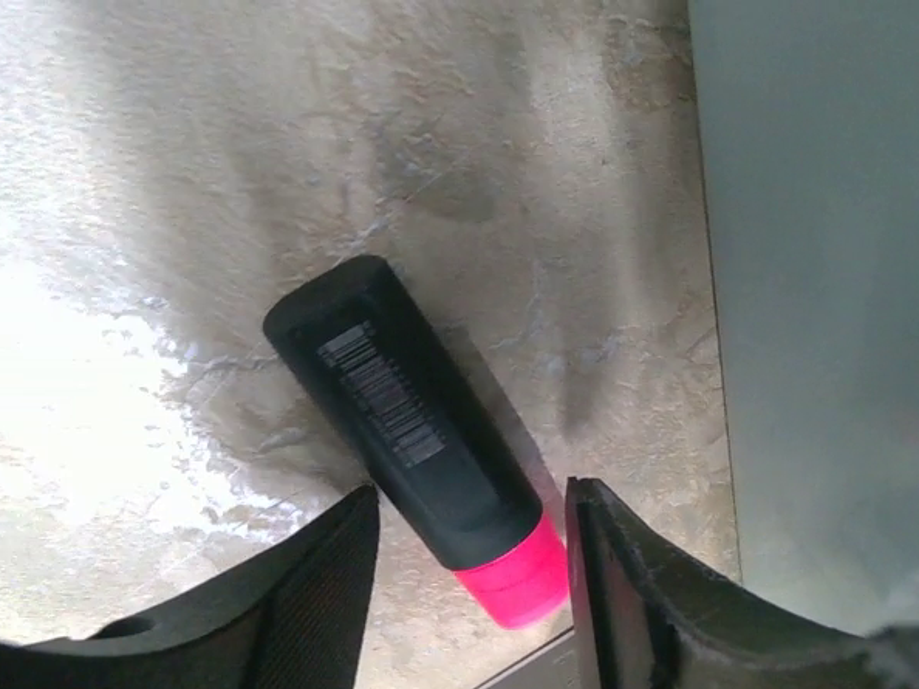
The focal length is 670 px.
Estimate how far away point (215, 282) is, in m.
0.111
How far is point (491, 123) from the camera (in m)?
0.113
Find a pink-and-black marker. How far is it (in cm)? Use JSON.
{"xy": [348, 332], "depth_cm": 11.2}
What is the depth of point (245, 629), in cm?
7.3
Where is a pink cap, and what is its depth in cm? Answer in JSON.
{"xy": [517, 584], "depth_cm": 16.1}
